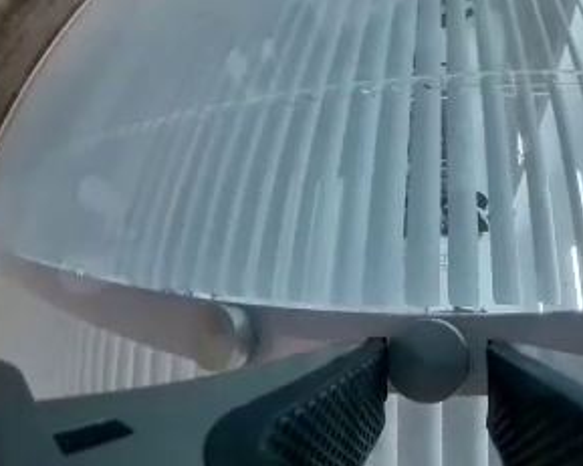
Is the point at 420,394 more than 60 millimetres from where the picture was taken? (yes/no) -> yes
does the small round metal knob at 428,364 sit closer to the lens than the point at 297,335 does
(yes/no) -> yes
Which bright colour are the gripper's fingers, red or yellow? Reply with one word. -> Black
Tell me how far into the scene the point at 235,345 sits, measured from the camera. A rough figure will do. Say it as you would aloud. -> one hundred fifty-one millimetres
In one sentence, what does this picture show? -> A robot gripper reaches towards a round knob on the edge of a pale, glossy panel, with long white slats showing across its surface.
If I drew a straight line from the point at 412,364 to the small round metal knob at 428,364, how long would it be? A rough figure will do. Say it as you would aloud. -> six millimetres
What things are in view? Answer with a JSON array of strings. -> ["gripper fingers", "round knobs", "pale glossy panel", "white slats"]
